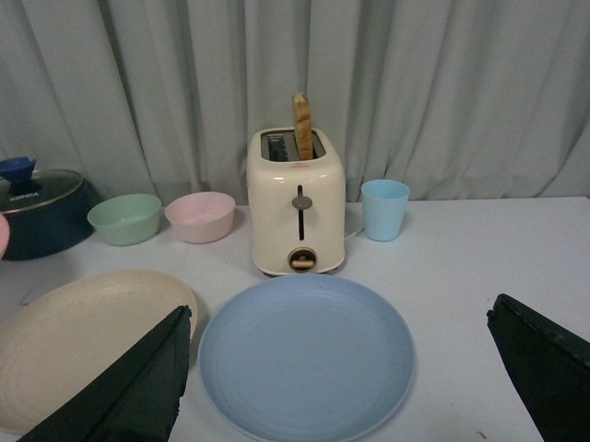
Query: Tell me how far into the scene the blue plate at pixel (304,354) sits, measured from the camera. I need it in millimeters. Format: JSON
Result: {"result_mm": 401}
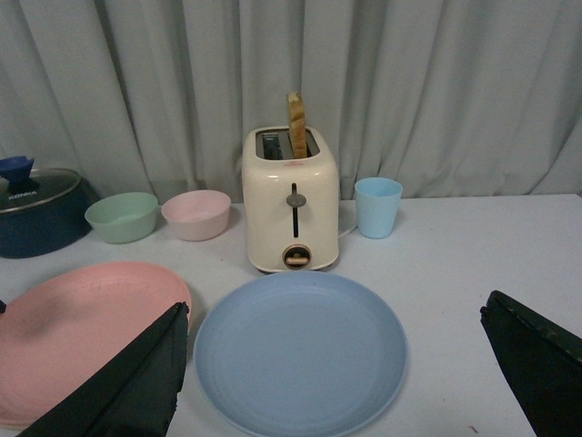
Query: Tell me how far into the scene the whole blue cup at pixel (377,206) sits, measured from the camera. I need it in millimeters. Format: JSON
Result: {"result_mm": 564}
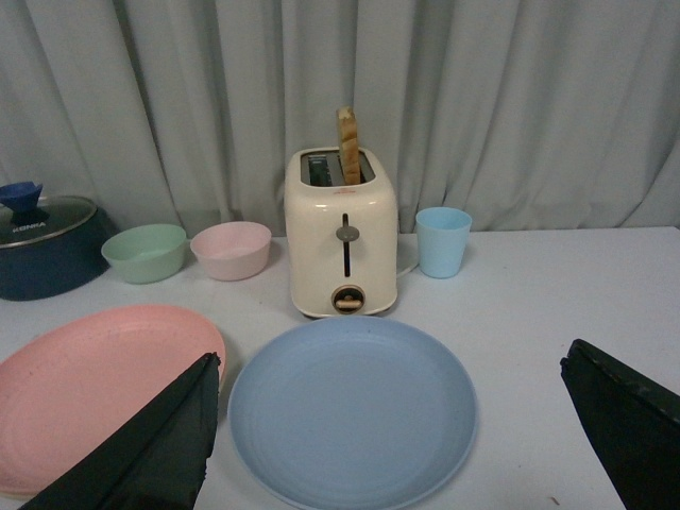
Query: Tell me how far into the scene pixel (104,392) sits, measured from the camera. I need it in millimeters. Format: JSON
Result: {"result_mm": 430}
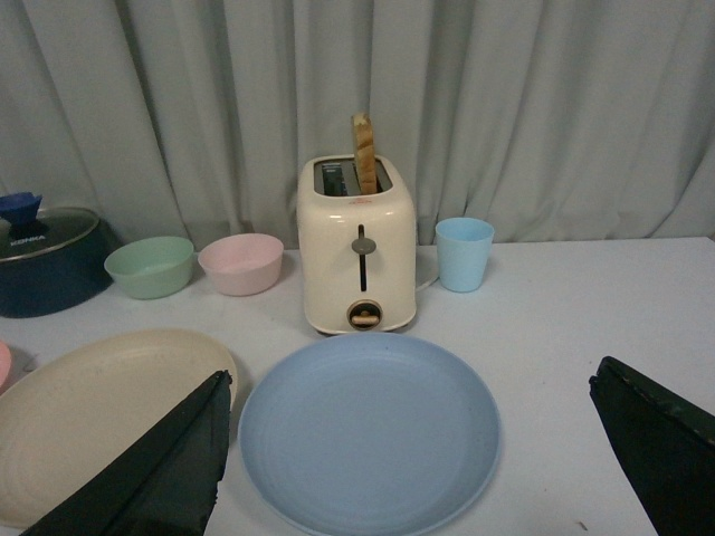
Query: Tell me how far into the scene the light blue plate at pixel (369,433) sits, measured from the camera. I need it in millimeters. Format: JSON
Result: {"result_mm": 400}
